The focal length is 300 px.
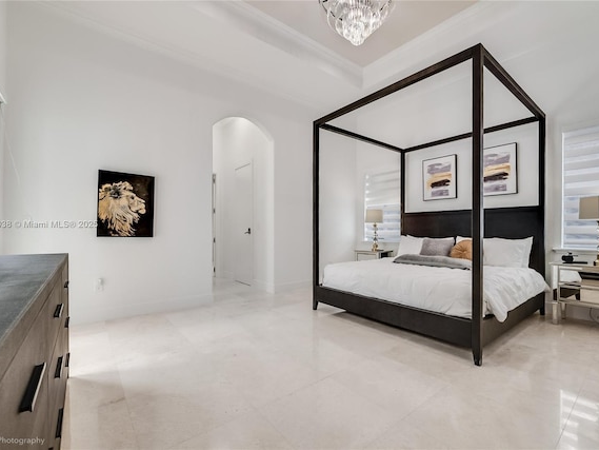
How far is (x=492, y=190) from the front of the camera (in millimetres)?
4072

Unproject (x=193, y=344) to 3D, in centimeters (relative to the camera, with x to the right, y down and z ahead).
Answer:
(-93, 104, 265)

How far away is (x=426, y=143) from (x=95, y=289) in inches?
190

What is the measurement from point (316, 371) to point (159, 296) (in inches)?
92.0

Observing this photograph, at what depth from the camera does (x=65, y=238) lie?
3074mm

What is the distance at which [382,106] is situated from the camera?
5.48 meters

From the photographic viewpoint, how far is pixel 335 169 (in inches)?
221

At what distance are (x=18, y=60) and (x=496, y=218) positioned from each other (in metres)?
5.54

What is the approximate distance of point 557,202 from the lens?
3534mm

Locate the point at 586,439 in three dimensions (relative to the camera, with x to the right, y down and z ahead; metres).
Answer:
(1.41, 1.05, 1.47)

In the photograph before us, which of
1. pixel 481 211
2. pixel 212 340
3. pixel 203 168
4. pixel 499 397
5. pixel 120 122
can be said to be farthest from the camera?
pixel 203 168

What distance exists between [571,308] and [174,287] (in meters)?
4.64

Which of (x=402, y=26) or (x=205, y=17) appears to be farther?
(x=402, y=26)

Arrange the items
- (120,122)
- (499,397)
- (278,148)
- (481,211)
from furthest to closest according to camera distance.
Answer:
(278,148), (120,122), (481,211), (499,397)

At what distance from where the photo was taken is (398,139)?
525cm

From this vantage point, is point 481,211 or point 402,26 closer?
point 481,211

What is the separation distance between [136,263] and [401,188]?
4.03 m

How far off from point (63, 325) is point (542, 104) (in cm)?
509

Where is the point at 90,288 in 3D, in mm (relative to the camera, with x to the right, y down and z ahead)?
(-2211, 668, 3197)

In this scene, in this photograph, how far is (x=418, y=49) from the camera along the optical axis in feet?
12.8

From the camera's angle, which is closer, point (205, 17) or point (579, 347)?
point (579, 347)

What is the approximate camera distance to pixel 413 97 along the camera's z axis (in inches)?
198

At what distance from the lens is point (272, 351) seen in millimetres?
2493
